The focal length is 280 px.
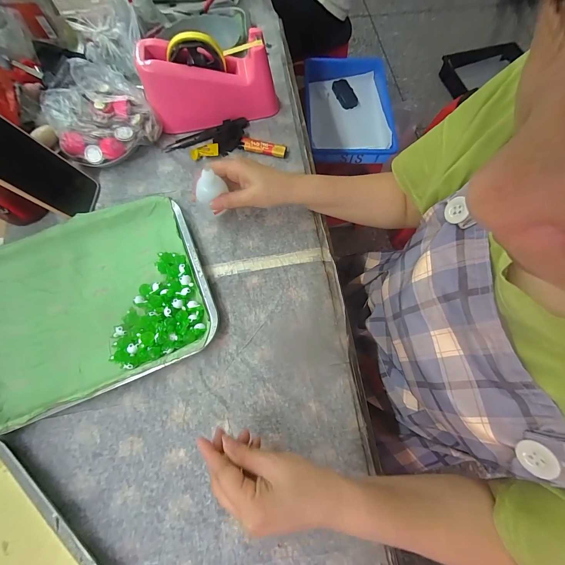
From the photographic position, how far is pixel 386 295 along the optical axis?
0.35 metres

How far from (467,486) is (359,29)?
2.06 metres

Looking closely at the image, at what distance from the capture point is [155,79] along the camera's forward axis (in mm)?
396

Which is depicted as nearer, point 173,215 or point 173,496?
point 173,496

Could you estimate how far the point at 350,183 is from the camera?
1.276 ft

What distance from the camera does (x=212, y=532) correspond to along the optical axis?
299 mm

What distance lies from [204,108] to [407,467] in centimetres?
65.3

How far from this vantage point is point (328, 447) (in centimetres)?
32.3

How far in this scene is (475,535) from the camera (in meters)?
0.25

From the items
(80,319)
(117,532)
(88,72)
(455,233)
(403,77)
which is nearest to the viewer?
(455,233)

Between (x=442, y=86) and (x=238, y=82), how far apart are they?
1.52 meters

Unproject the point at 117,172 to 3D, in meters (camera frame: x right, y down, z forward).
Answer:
(-0.264, -0.177, 0.443)

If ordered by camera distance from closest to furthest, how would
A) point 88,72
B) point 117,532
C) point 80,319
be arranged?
point 117,532
point 80,319
point 88,72

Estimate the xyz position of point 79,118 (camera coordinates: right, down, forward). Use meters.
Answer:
(-0.301, -0.243, 0.409)

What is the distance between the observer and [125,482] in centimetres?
31.5

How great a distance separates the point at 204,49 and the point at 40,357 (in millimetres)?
471

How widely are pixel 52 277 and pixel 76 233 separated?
2.71 inches

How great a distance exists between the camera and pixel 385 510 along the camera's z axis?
0.781 feet

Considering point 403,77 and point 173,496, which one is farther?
point 403,77

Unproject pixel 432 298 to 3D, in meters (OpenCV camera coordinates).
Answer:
(0.142, 0.015, 0.262)

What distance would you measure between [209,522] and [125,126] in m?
0.54

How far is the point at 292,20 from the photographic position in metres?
0.87

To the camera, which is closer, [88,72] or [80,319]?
[80,319]
